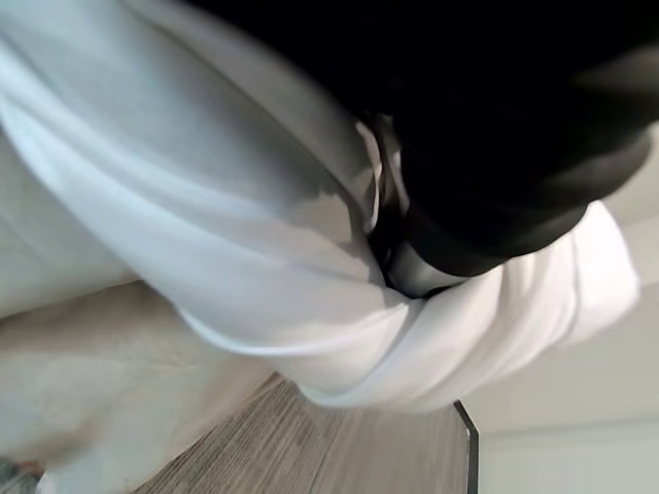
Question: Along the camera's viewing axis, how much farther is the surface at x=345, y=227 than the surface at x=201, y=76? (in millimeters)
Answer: 27 millimeters

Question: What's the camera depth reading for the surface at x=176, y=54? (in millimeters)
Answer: 78 millimeters

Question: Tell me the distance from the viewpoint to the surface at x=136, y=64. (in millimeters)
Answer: 79 millimeters

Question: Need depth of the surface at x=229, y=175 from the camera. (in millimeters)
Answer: 89 millimeters

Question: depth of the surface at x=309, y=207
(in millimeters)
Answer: 99 millimeters

